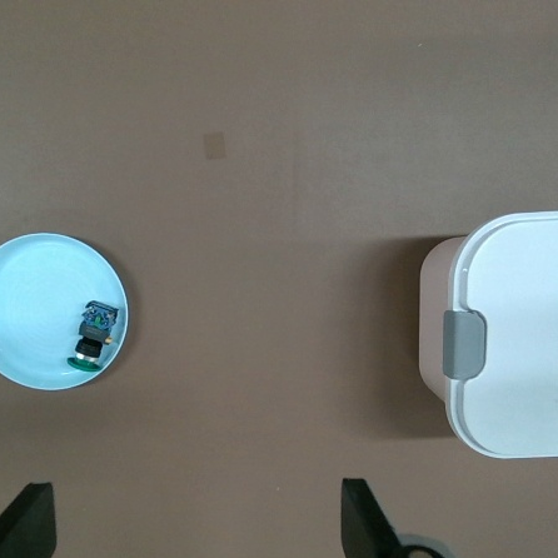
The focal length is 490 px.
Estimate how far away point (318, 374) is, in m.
0.601
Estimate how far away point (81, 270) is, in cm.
57.1
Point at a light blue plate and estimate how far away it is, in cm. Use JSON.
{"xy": [31, 288], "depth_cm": 57.2}
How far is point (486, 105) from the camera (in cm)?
56.3
